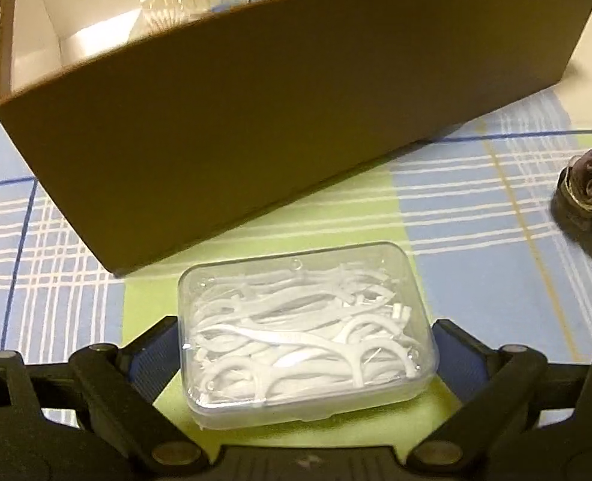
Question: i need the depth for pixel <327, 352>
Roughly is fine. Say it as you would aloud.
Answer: One hundred forty millimetres.

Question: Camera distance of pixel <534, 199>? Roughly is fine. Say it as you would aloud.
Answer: Two hundred thirty-nine millimetres.

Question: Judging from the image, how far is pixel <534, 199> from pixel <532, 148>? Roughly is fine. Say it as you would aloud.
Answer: Forty-three millimetres.

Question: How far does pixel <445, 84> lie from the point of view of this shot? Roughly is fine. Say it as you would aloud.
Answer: Two hundred nineteen millimetres.

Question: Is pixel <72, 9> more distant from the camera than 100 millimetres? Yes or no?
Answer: Yes.

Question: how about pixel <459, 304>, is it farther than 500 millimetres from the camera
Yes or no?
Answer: No.

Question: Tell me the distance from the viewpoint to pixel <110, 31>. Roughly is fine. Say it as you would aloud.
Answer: Three hundred twenty-two millimetres.

